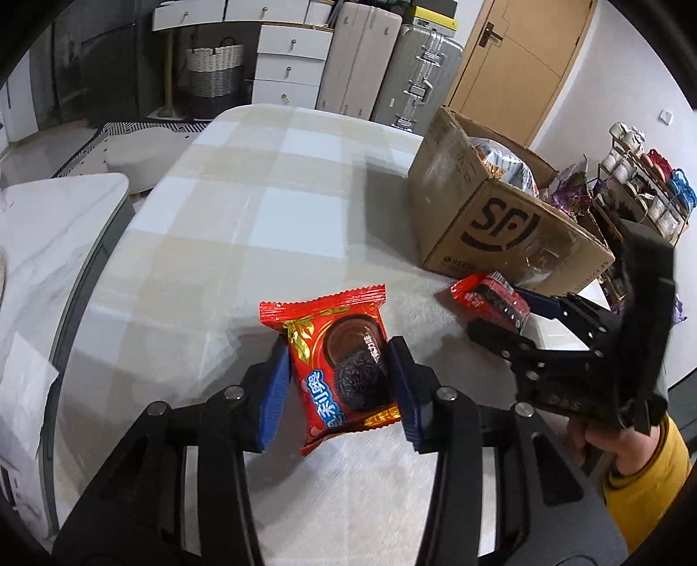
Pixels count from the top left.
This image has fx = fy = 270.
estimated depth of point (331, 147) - 389 mm
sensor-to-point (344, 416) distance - 101 mm
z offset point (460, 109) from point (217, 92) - 733 mm
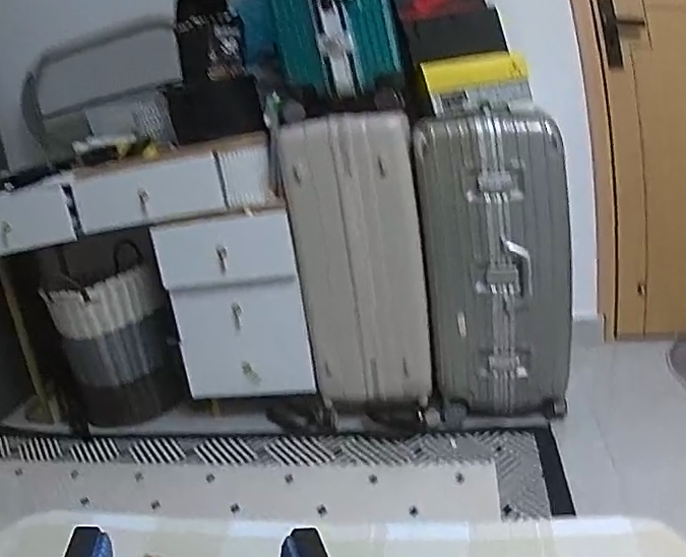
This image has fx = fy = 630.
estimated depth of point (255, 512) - 1557 mm
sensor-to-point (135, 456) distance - 1889 mm
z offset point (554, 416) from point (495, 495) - 341 mm
